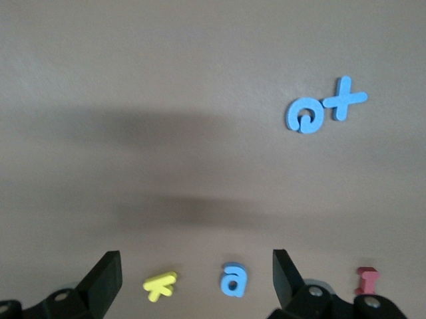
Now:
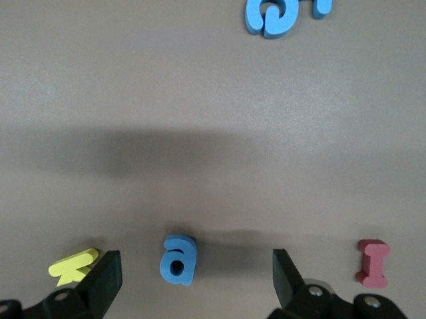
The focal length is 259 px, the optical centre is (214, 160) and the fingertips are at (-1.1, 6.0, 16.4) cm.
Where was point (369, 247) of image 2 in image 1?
[365, 273]
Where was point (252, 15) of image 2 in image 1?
[292, 120]
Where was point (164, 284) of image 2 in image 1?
[223, 296]
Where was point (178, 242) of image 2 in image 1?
[234, 268]
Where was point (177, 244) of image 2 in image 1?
[233, 270]
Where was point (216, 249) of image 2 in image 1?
[259, 273]
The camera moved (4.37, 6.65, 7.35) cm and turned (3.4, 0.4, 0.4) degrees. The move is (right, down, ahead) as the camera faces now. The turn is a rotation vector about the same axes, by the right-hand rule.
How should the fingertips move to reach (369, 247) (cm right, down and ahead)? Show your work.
In image 1: (365, 273)
Lens distortion: small
Corrected for the turn = (365, 273) rotated by (-3.4, -0.4, -0.4) degrees = (368, 290)
Parallax in y = 290 - 247 = 43 px
Pixels from centre = 290 - 160 = 130 px
Depth = (focal length × move down - pixels from centre × move ahead) / parallax = (259 × 6.65 - 130 × 7.35) / 43 = (1722.35 - 955.5) / 43 = 766.85 / 43 = 17.8 cm
Right of the camera ≈ 10.8 cm
Down from the camera ≈ 6.1 cm
From the fingertips = (right, down, depth) - fingertips = (10.8, 6.1, 17.8) - (-1.1, 6.0, 16.4) = (11.9, 0.1, 1.4) cm
Between the fingers? no
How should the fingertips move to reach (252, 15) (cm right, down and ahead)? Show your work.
In image 1: (292, 120)
Lens distortion: small
Corrected for the turn = (292, 120) rotated by (-3.4, -0.4, -0.4) degrees = (289, 135)
Parallax in y = 135 - 15 = 120 px
Pixels from centre = 135 - 160 = -25 px
Depth = (focal length × move down - pixels from centre × move ahead) / parallax = (259 × 6.65 - (-25) × 7.35) / 120 = (1722.35 - (-183.75)) / 120 = 1906.1 / 120 = 15.9 cm
Right of the camera ≈ 2.4 cm
Down from the camera ≈ -9.1 cm
From the fingertips = (right, down, depth) - fingertips = (2.4, -9.1, 15.9) - (-1.1, 6.0, 16.4) = (3.5, -15.1, -0.5) cm
Between the fingers? no
